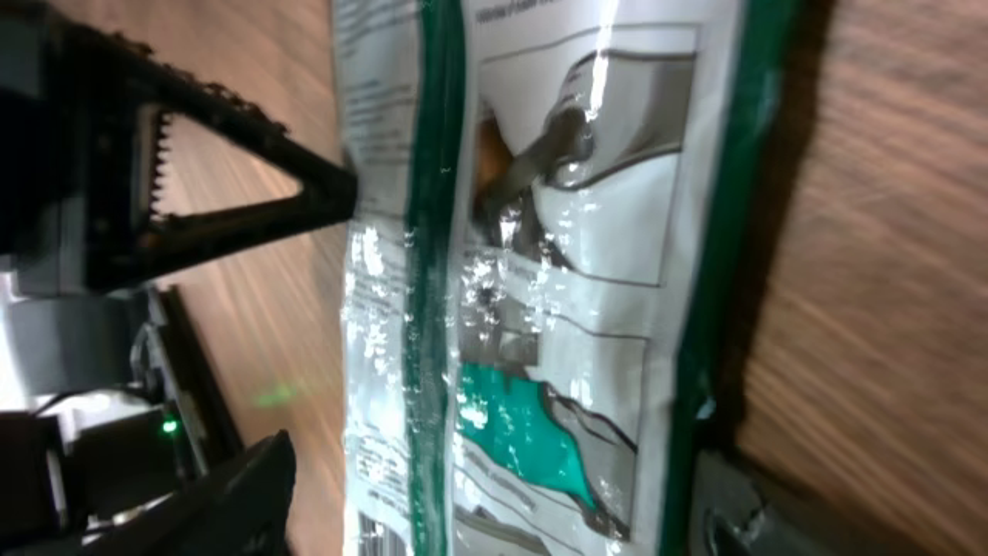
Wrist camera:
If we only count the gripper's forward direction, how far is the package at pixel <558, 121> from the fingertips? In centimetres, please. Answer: The package at pixel <558, 121> is 3 centimetres ahead.
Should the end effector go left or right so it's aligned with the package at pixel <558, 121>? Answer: I'd say right.
